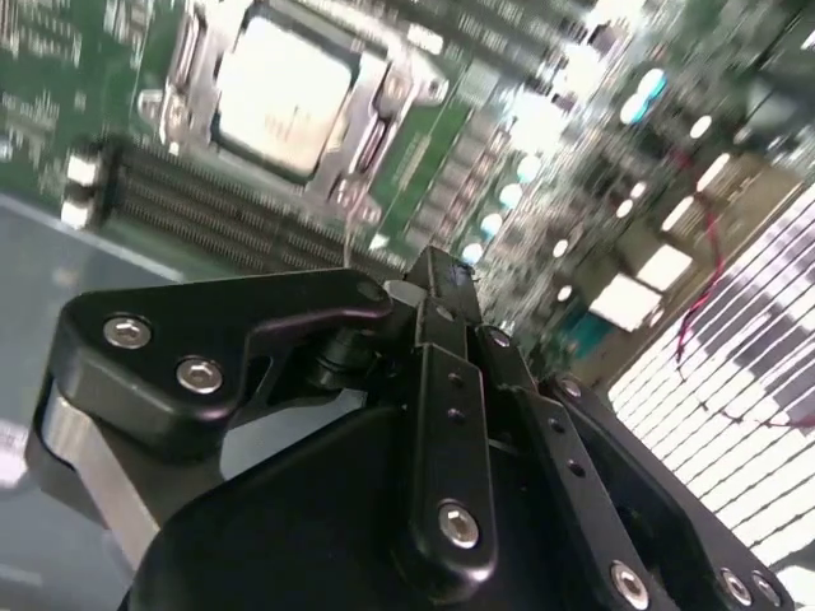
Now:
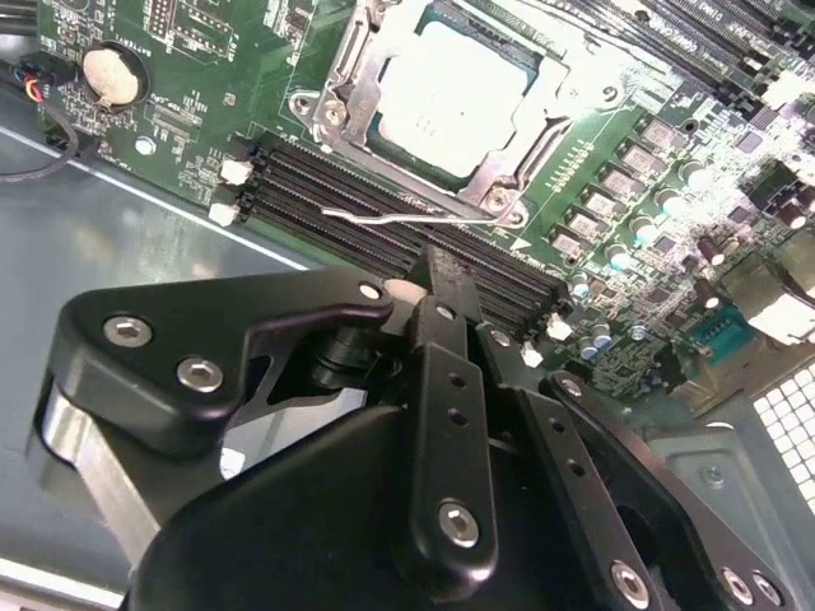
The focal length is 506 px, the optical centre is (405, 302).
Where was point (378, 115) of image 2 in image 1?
[218, 112]
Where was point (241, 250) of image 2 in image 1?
[101, 253]
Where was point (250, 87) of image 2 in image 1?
[98, 90]
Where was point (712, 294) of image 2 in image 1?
[565, 286]
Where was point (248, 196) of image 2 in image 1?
[99, 196]
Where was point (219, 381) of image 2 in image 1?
on the gripper
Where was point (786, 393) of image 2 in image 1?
[633, 376]
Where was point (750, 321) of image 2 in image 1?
[592, 305]
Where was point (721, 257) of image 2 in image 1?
[563, 246]
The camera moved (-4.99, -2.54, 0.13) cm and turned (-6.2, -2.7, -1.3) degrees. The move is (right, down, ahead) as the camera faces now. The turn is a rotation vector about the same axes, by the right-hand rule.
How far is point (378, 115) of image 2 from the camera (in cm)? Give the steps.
Same point in image 1: (218, 112)
Lens distortion: small
Corrected for the turn = (218, 112) rotated by (6.2, 2.7, 1.3) degrees = (241, 46)
Shift in x = 241 - 378 = -137 px
Pixels from centre = 241 - 405 = -164 px
Depth = (focal length * move right - pixels from centre * move ahead) / shift = (506 * (-4.99) - (-164) * 0.13) / (-137) = (-2524.94 - (-21.32)) / (-137) = -2503.62 / (-137) = 18.3 cm
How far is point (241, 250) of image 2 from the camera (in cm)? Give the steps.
Same point in image 1: (101, 253)
Lens distortion: small
Corrected for the turn = (101, 253) rotated by (6.2, 2.7, 1.3) degrees = (130, 192)
Shift in x = 130 - 241 = -111 px
Pixels from centre = 130 - 405 = -275 px
Depth = (focal length * move right - pixels from centre * move ahead) / shift = (506 * (-4.99) - (-275) * 0.13) / (-111) = (-2524.94 - (-35.75)) / (-111) = -2489.19 / (-111) = 22.4 cm
